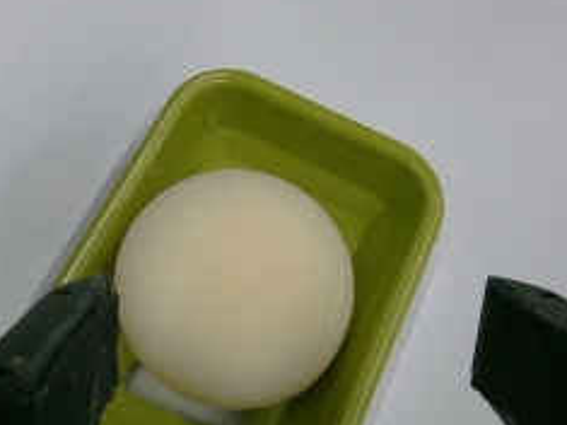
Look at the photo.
Confirm or deny: the ball is wider than 20 centimeters.
no
